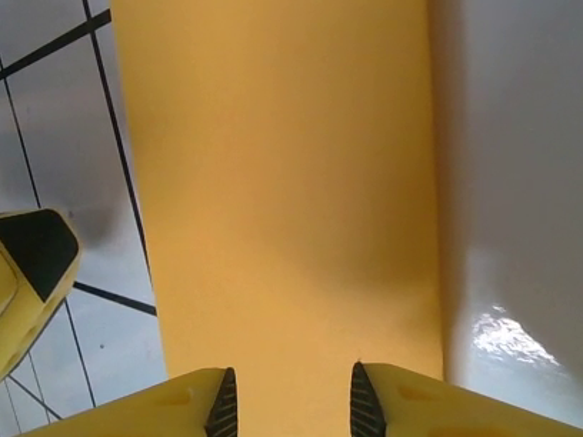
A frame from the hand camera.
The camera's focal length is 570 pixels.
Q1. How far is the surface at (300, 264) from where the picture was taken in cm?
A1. 12.8 cm

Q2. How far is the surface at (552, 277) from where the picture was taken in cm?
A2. 9.1 cm

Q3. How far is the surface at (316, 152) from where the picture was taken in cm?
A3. 11.6 cm

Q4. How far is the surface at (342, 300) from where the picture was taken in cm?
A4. 12.1 cm

